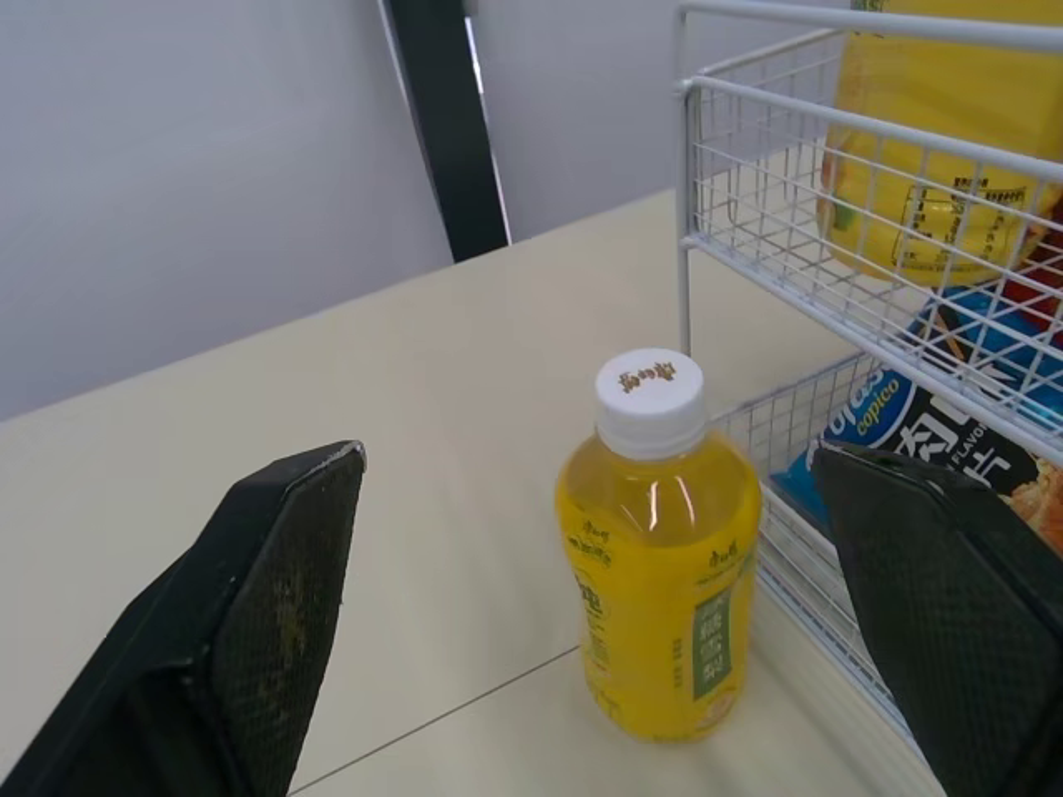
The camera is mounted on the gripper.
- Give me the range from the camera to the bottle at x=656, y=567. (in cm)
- around 18.0 centimeters
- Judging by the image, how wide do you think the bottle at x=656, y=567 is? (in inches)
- around 2.2 inches
